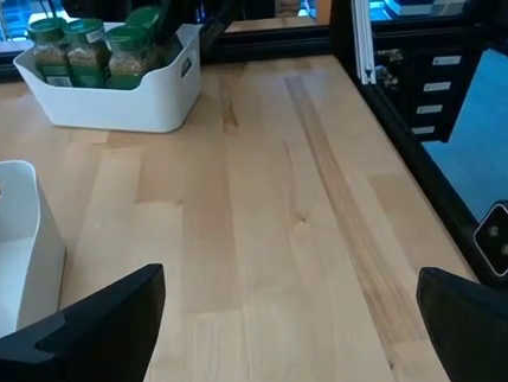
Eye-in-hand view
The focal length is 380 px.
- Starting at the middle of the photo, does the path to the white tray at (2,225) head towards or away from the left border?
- towards
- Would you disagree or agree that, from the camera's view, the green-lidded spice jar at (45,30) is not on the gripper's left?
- disagree
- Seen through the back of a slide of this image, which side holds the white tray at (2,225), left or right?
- right
